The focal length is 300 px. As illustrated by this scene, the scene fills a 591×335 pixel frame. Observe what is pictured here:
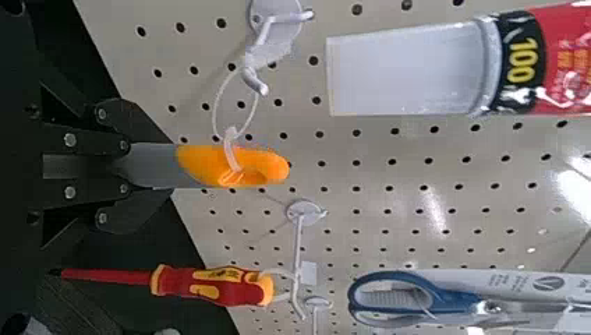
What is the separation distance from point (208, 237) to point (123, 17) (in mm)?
224

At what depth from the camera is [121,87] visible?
231 mm

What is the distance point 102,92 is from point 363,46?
24.1 cm

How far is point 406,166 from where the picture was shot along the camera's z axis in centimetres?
25.0

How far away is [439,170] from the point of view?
24.9 cm

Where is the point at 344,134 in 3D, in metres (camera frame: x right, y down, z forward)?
(0.037, -0.028, 0.237)

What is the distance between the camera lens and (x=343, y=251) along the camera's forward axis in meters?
0.33

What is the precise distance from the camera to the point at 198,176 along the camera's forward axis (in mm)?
118

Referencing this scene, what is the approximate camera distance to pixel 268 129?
0.24 metres

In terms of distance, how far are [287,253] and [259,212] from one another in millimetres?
68

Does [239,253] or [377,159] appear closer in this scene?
[377,159]

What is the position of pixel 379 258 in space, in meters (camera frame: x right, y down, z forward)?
(0.090, 0.096, 0.329)

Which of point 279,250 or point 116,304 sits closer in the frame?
point 279,250

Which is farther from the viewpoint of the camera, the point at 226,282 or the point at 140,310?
the point at 140,310

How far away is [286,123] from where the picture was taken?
23.6cm

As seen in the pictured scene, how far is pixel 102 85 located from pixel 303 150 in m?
0.18

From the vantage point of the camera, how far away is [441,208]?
275 millimetres

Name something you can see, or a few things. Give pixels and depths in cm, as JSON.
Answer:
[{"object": "hook", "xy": [265, 28], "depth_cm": 16.6}]
